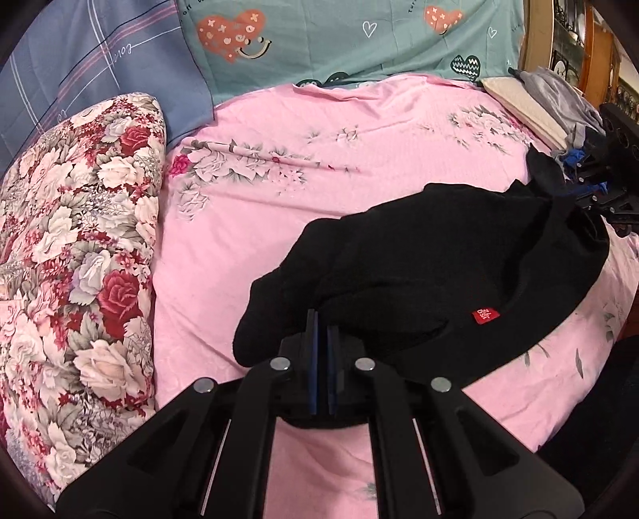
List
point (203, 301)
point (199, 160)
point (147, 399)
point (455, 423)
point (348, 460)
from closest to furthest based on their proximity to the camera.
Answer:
point (455, 423), point (348, 460), point (147, 399), point (203, 301), point (199, 160)

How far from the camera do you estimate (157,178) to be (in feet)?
1.062

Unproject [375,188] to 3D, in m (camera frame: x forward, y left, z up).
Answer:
(0.335, -0.079, 0.095)

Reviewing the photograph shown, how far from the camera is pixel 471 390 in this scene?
169mm

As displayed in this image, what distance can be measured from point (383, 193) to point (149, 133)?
40.7 centimetres

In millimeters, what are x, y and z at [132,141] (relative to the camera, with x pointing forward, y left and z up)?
(283, 303, 185)

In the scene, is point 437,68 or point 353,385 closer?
point 353,385

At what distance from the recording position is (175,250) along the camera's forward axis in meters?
0.301

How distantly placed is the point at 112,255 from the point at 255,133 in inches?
13.39

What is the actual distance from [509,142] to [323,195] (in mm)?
489

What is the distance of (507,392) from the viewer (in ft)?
0.514

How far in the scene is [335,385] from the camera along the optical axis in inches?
2.79

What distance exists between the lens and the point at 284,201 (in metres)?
0.330

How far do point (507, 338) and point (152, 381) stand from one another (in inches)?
14.64

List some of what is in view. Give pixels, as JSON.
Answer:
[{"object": "blue plaid pillow", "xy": [100, 68]}, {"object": "teal pillow", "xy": [360, 40]}]

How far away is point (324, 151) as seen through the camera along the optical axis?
382 mm

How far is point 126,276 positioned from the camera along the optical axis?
21.4 centimetres

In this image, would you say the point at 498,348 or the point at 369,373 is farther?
the point at 498,348
